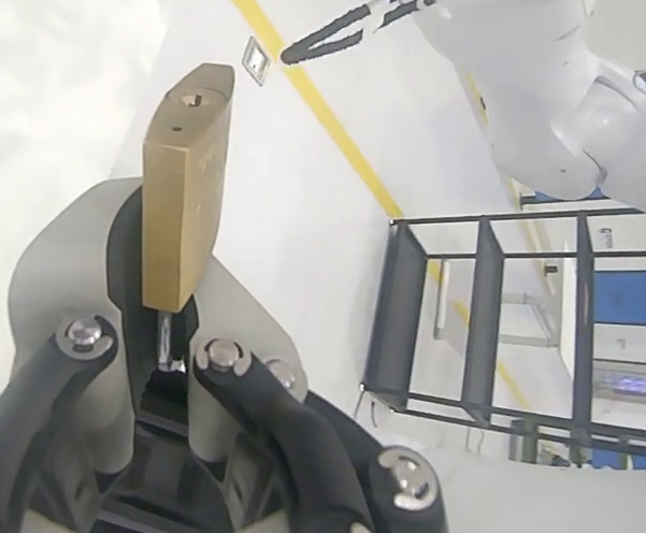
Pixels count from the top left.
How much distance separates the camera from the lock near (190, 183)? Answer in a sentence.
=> By my estimate, the lock near (190, 183) is 3.5 inches from the camera.
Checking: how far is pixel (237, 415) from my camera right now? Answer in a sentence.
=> Seen from the camera, pixel (237, 415) lies at a depth of 3.2 inches.
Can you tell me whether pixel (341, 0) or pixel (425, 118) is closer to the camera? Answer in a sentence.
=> Between pixel (341, 0) and pixel (425, 118), the lens is nearest to pixel (341, 0).
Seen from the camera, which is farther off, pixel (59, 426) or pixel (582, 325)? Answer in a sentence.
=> In this photo, of pixel (59, 426) and pixel (582, 325), the more distant one is pixel (582, 325).
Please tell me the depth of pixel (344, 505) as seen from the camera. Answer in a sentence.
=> Pixel (344, 505) sits 2.9 inches from the camera.
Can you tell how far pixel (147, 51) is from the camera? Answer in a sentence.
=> Pixel (147, 51) has a depth from the camera of 15.3 inches.
